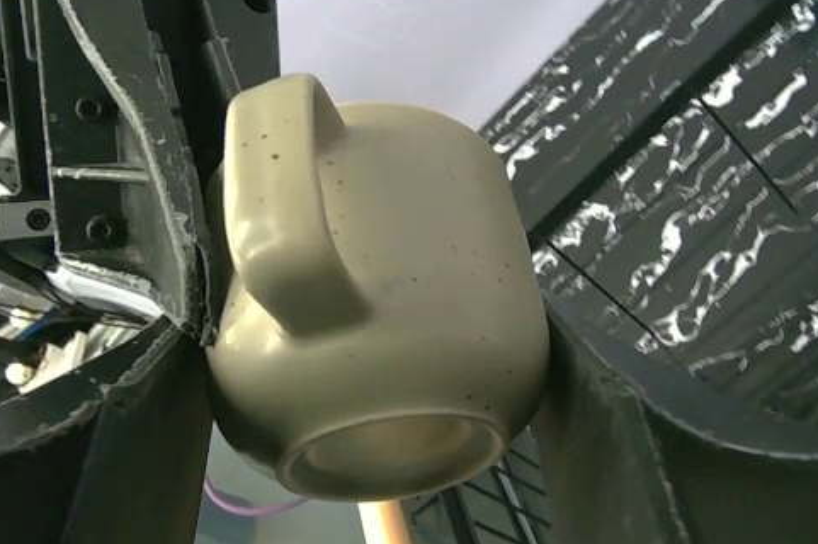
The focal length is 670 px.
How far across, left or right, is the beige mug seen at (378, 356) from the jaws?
0.1 centimetres right.
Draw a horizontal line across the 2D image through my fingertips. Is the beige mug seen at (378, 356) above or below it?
Below.
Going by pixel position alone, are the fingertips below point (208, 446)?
No.
